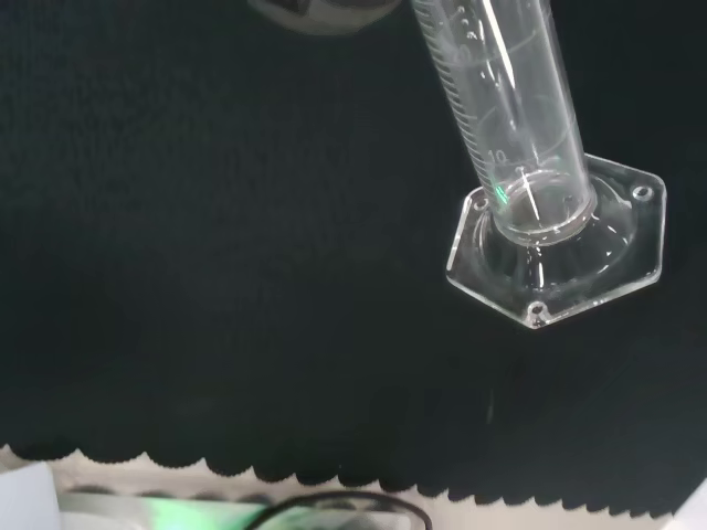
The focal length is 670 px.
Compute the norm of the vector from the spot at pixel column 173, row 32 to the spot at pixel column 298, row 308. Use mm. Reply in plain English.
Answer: My estimate is 164 mm.
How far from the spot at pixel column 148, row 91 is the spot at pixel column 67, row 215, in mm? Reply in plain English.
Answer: I get 69 mm.
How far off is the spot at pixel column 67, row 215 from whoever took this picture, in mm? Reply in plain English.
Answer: Close to 308 mm.
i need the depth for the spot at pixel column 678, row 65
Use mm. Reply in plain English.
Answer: The depth is 386 mm.
